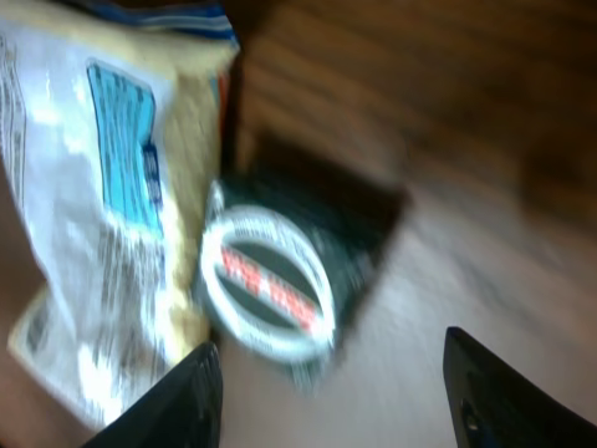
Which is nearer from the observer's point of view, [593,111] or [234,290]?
[593,111]

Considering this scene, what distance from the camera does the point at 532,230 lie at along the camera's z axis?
0.379 ft

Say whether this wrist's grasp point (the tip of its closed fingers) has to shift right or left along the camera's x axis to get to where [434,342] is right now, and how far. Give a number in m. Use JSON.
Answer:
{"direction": "right", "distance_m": 0.044}

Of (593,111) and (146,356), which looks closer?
(593,111)

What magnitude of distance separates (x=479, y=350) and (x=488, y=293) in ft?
0.176

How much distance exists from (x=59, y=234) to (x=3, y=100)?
0.054 metres

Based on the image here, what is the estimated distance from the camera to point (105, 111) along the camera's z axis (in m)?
0.141

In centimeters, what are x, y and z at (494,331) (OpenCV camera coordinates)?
(6.5, 3.6, 13.0)

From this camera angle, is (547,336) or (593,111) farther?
(547,336)

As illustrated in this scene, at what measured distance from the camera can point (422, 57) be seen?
118 mm

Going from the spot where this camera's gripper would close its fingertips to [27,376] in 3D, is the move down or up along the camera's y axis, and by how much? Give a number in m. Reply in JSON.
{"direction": "down", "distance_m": 0.089}

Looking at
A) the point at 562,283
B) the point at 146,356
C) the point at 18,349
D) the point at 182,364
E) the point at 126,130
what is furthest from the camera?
the point at 18,349

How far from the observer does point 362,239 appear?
5.12 inches

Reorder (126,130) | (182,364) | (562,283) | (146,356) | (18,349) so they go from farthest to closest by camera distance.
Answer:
(18,349) → (146,356) → (126,130) → (562,283) → (182,364)

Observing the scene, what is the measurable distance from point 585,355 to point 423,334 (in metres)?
0.050

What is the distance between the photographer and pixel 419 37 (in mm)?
117

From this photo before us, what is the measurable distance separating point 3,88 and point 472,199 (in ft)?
0.565

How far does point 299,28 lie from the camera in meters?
0.134

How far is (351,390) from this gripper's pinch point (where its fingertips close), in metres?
0.084

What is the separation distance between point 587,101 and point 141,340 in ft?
0.606

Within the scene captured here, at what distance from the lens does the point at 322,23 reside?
13.0 cm

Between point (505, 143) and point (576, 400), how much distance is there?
0.085 metres

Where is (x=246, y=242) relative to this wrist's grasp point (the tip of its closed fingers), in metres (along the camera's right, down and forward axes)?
(-0.023, -0.028, 0.046)

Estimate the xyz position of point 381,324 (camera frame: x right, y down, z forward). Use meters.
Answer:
(0.032, 0.038, 0.152)

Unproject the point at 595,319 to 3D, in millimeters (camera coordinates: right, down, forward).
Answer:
(88, 28, 114)

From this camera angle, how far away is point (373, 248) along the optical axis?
130 mm

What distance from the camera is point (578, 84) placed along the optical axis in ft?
0.329
